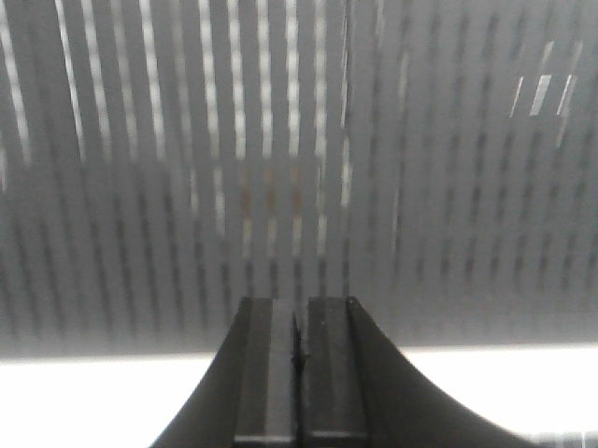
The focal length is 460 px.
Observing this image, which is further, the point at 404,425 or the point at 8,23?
the point at 8,23

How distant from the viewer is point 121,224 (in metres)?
0.29

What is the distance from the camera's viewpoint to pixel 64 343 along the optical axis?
0.31 metres

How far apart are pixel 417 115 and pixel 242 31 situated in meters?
0.12

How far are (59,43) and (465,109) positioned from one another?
24.4 centimetres

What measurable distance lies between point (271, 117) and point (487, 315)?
0.20 m

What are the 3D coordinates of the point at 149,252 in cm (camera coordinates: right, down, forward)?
(-9.7, 2.8, 30.0)

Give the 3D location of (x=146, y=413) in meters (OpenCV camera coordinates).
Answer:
(-0.105, 0.141, 0.321)

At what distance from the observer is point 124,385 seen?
0.32 metres

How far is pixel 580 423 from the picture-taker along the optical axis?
0.33 m

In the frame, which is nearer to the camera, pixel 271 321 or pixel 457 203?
pixel 271 321

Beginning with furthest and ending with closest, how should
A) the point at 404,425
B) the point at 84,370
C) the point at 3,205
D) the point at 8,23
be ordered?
the point at 84,370 > the point at 3,205 > the point at 8,23 > the point at 404,425

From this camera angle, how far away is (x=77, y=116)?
27.8 centimetres

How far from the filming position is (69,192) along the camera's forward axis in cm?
29.0

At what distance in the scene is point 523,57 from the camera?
0.28 m

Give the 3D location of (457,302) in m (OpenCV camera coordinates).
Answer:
(0.107, 0.064, 0.316)

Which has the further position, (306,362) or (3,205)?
(3,205)

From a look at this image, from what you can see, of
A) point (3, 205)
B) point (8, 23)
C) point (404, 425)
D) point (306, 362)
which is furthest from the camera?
point (3, 205)

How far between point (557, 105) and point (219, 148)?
0.689 ft

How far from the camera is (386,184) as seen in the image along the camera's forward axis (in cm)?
29.5

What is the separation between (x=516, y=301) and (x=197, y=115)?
0.801 feet

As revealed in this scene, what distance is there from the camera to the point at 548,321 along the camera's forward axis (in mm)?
323

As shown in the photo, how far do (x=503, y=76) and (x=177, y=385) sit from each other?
0.958 feet
